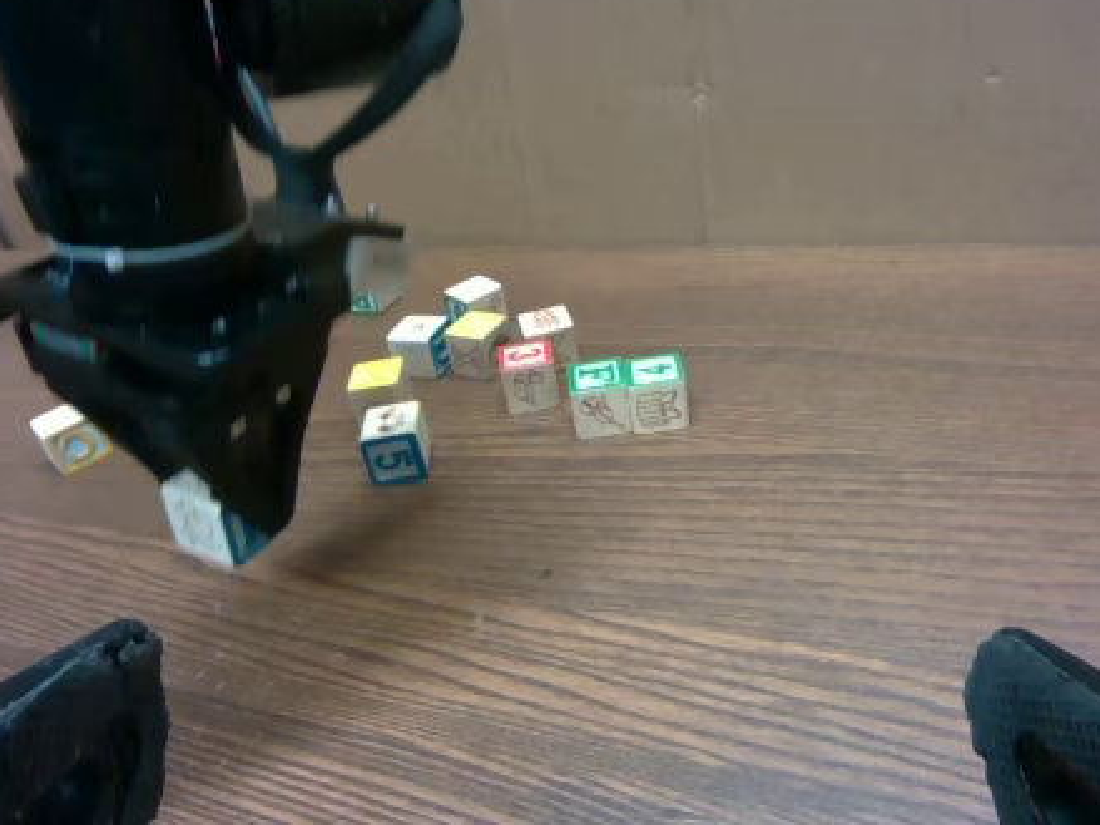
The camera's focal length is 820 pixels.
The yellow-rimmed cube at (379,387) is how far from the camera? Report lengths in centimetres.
45.8 cm
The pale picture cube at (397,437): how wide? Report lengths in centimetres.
3.4 cm
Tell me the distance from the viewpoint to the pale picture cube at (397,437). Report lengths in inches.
16.4 in
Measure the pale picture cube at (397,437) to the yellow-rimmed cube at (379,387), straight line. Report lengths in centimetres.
5.3 cm
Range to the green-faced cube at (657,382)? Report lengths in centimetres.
41.9 cm
